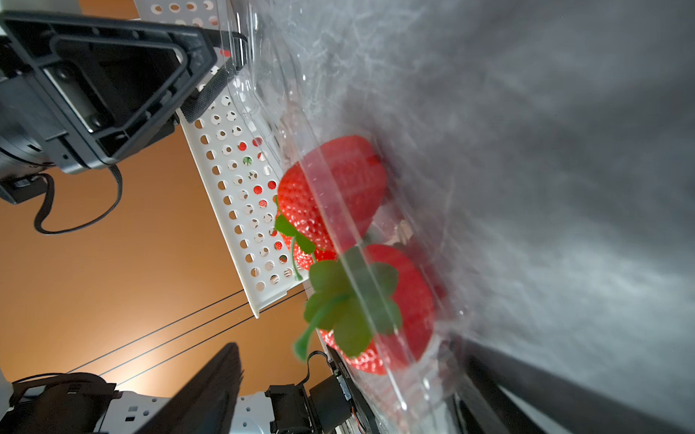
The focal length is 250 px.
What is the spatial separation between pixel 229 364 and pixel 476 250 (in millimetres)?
87

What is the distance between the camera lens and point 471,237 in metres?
0.068

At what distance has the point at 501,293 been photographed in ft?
0.215

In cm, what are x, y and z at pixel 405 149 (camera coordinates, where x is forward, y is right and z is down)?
(8.0, 1.8, -2.0)

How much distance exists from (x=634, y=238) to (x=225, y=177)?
26.9cm

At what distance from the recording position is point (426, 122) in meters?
0.068

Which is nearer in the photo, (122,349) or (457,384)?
(457,384)

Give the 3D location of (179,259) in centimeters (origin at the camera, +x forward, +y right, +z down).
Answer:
(61.1, -41.6, 9.7)

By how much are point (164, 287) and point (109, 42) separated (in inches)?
24.84

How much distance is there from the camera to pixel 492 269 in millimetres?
66

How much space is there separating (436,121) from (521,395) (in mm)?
75

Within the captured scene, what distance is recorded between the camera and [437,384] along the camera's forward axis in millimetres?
89

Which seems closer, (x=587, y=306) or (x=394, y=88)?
(x=587, y=306)

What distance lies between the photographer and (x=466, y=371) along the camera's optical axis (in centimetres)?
7.9

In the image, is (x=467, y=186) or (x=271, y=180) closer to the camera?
(x=467, y=186)

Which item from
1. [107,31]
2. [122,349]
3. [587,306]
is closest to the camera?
[587,306]

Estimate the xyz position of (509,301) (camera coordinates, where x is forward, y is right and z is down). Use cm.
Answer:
(6.4, 4.1, 2.0)

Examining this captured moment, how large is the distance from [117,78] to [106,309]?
66.4cm

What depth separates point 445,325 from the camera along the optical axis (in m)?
0.094

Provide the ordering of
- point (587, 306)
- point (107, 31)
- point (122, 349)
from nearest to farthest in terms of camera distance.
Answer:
point (587, 306) → point (107, 31) → point (122, 349)

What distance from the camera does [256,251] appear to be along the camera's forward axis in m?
0.258

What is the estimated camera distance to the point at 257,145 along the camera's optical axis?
25.6 centimetres

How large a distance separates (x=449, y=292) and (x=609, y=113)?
6.2cm
